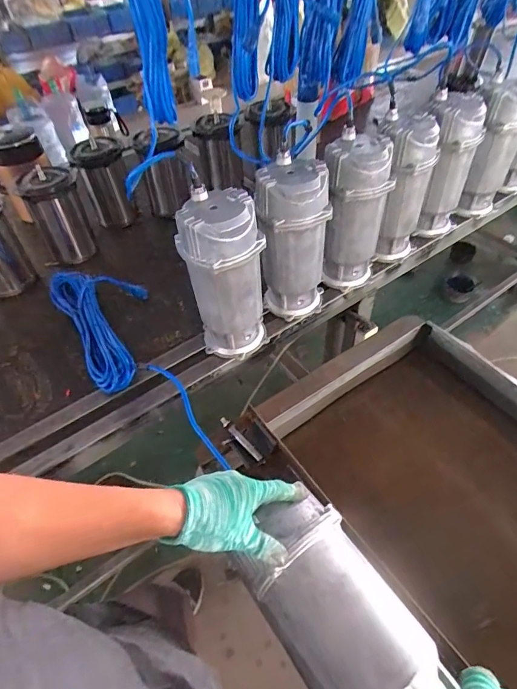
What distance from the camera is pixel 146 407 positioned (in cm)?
74.5

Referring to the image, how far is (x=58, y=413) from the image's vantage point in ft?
2.457

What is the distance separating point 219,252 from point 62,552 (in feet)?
1.408

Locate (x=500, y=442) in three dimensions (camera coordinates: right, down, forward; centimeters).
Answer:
(44.3, 18.0, 74.3)

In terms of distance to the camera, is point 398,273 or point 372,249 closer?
point 372,249

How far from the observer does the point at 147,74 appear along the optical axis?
30.19 inches

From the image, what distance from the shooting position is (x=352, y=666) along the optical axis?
410mm

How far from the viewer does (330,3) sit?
0.932 meters

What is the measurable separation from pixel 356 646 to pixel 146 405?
0.492 meters

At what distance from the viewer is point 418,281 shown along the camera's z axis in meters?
2.011

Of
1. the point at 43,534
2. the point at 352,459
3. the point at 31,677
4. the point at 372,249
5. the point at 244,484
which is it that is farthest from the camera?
the point at 372,249

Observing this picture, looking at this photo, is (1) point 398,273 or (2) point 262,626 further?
(2) point 262,626

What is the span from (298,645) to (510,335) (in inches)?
73.94

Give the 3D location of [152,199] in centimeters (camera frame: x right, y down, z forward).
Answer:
(-29.8, -40.6, 114.0)

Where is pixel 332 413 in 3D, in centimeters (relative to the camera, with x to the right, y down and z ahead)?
(15.0, 14.0, 82.3)

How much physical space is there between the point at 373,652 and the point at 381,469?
40.0cm

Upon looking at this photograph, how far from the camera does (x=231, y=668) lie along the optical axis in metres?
1.135

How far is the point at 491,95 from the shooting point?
913mm

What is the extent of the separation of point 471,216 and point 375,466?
759 millimetres

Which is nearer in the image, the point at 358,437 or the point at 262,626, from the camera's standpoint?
the point at 358,437

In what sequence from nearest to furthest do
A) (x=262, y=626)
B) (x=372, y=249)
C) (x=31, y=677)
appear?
(x=31, y=677) → (x=372, y=249) → (x=262, y=626)

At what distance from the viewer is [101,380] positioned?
755mm

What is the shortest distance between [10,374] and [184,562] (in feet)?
2.692
